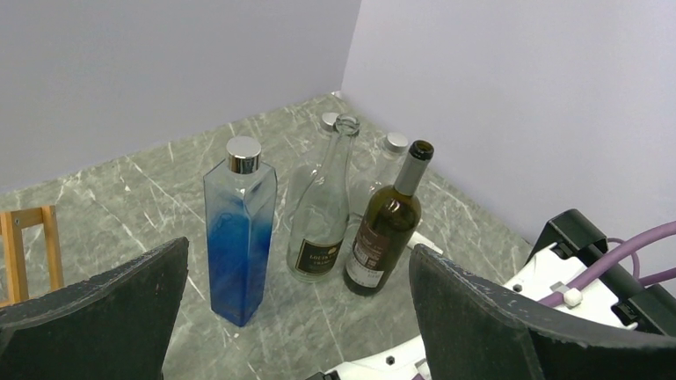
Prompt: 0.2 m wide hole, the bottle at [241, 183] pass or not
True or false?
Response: true

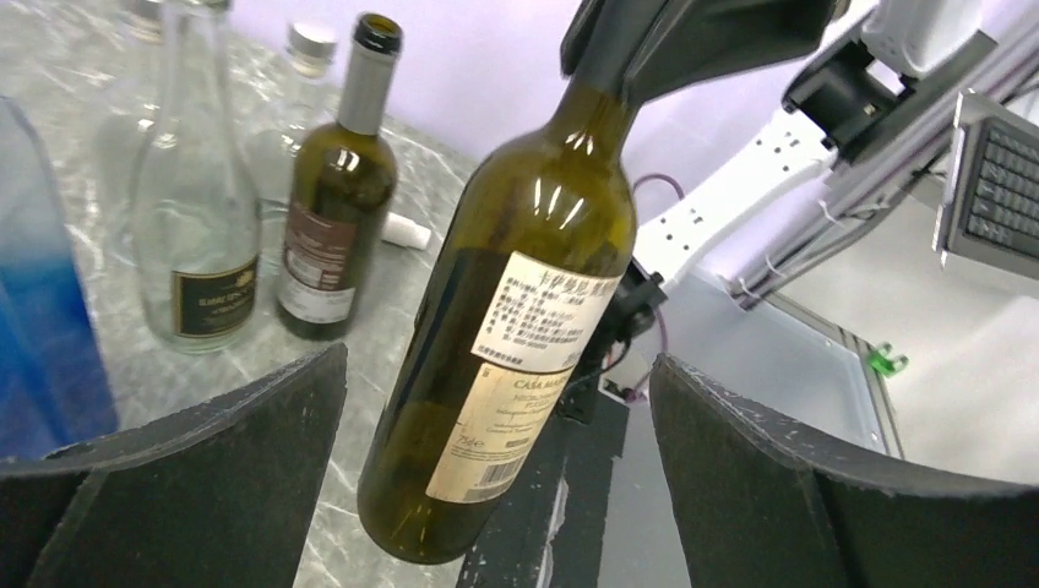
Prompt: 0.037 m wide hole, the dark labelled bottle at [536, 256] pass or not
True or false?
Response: false

